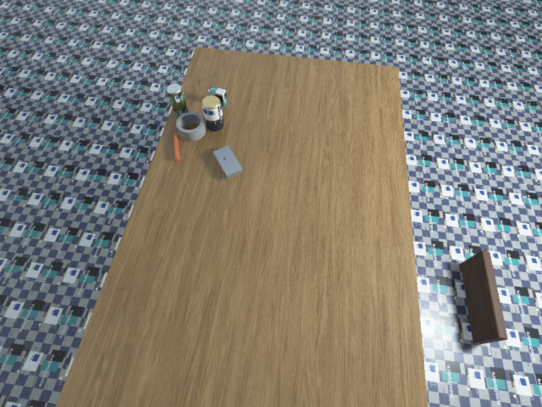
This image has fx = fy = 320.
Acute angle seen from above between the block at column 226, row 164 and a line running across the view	61 deg
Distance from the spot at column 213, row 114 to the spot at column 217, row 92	5.7 inches
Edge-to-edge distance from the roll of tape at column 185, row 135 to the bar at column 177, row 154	0.4 inches
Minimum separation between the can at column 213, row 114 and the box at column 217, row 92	2.8 inches
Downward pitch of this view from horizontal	61 deg
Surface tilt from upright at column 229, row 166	90 deg
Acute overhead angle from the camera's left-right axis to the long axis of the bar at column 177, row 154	78 deg
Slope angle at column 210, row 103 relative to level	1 deg
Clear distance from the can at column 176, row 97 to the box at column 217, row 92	3.8 inches
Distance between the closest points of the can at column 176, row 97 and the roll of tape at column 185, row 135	0.6 inches
